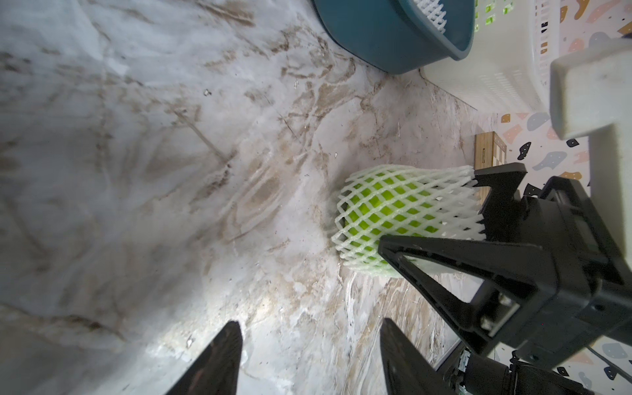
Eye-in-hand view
From the tips of the fingers, how far is it to the dark blue tub at [393, 41]?
Answer: 18.9 cm
